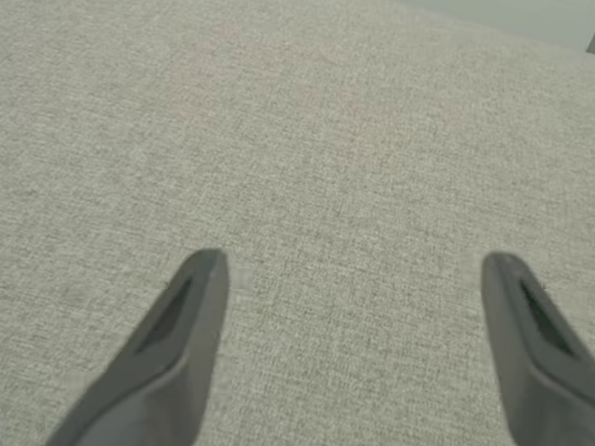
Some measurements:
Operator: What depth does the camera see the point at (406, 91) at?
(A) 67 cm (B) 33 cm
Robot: (B)
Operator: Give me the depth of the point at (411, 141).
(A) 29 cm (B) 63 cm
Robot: (A)
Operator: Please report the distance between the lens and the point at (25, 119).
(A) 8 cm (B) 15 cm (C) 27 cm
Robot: (C)
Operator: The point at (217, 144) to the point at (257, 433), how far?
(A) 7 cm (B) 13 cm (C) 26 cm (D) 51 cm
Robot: (B)
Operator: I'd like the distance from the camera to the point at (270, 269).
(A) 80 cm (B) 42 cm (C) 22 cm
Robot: (C)
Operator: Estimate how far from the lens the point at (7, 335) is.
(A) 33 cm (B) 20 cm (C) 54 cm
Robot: (B)
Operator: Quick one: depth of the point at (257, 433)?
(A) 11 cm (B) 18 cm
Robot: (B)
